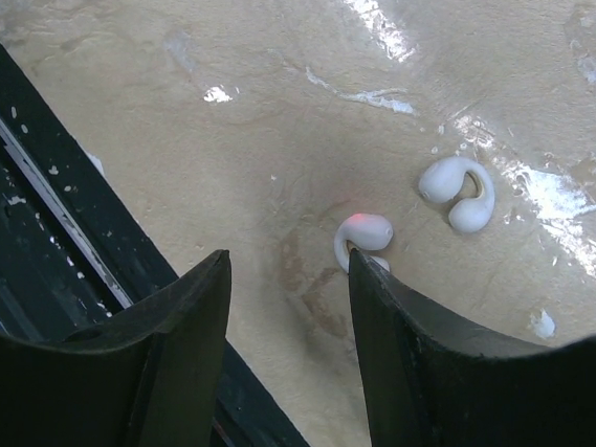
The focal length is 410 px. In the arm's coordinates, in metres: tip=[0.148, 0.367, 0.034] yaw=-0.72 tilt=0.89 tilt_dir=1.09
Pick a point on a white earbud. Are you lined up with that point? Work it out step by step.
White earbud: pixel (441, 182)
Going straight down, the gripper lands at: (304, 251)
Offset right in the image ≈ 0.053 m
Offset up in the image ≈ 0.028 m
Image right, in the arm's axes = (cos(yaw), sin(yaw)) = (cos(-0.72), sin(-0.72)) = (0.752, -0.659)
Image up, in the arm's axes = (-sin(yaw), cos(yaw)) = (0.659, 0.752)
Move = offset right × image right + offset up × image up = 0.053 × (0.752, -0.659) + 0.028 × (0.659, 0.752) = (0.058, -0.014) m
Goal = tip + move = (0.148, 0.367) + (0.058, -0.014) = (0.206, 0.353) m
Distance to move = √(0.058² + (-0.014)²) = 0.060 m
Lined up (within 0.02 m)? 0.060 ≥ 0.02, so no
